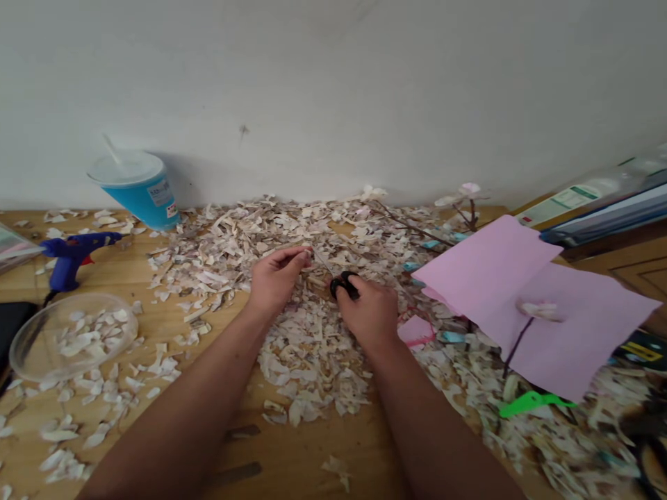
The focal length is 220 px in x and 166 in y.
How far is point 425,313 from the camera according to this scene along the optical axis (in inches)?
15.42

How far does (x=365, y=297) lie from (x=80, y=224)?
512 mm

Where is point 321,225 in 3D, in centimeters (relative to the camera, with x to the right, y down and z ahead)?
(-2.5, -6.4, 43.5)

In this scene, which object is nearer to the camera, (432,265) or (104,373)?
(104,373)

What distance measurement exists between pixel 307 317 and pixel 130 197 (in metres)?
0.345

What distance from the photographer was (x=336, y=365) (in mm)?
301

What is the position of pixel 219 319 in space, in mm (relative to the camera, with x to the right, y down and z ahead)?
(-163, 135, 291)

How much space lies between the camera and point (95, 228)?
307 mm

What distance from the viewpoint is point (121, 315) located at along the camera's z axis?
24.2cm

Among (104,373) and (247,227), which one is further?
(247,227)

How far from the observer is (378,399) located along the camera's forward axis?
294mm

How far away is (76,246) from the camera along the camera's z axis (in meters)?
0.223

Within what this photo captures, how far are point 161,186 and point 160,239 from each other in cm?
13.5

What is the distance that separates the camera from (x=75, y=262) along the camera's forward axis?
22.9 cm

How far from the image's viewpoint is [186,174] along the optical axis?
32.7cm

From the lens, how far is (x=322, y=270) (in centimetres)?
38.8

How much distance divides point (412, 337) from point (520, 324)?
0.546 feet

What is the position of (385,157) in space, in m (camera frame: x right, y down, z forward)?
(0.101, -0.256, 0.499)

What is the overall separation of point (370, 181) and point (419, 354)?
418 mm

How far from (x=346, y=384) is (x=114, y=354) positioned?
0.298 meters

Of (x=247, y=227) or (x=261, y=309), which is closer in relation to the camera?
(x=261, y=309)
